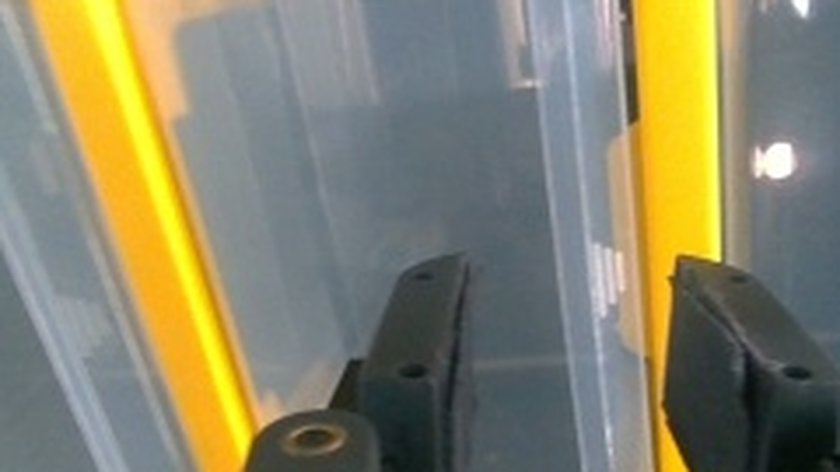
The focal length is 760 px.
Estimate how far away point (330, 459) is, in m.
0.071
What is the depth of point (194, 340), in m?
0.146
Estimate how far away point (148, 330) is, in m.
0.146
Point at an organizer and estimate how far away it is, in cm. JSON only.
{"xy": [383, 54], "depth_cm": 12.4}
